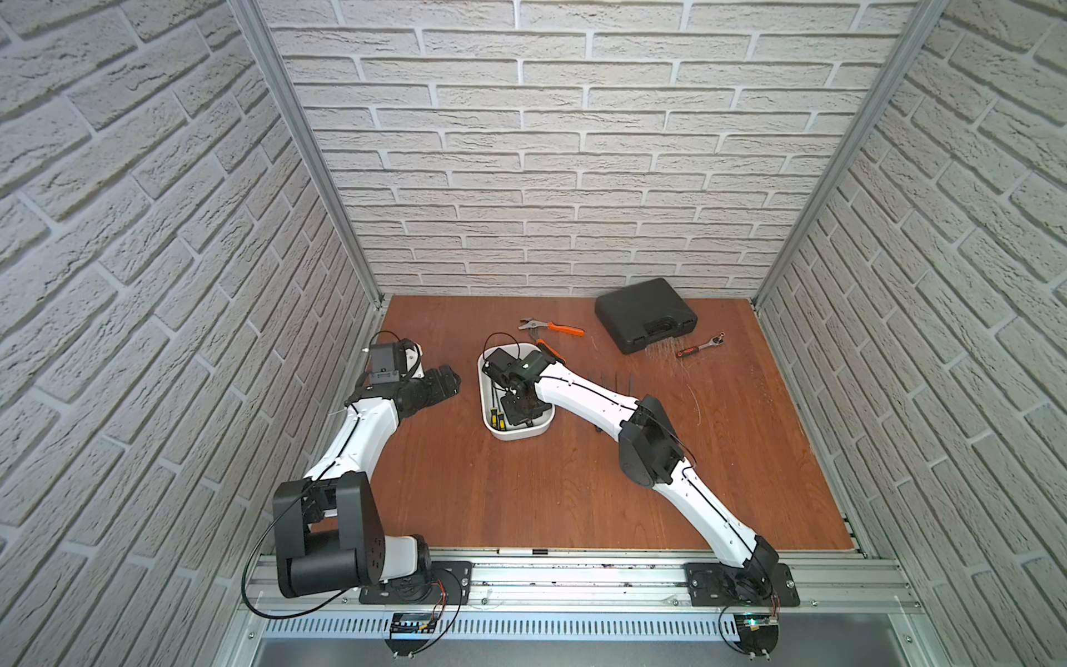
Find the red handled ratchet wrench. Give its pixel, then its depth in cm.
(717, 340), 111.5 cm
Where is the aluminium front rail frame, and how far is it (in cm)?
(847, 613), 76.3 cm
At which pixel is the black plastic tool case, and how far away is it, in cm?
(658, 311), 114.8 cm
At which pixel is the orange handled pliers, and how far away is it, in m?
(532, 323), 1.161 m
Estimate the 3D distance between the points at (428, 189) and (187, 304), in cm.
56.8
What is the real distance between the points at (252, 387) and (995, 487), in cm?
123.7
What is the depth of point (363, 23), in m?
0.734
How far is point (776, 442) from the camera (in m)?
0.949
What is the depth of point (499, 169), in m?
0.959
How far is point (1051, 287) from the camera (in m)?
0.532
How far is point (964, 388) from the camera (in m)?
0.649
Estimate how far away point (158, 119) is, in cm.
55.6
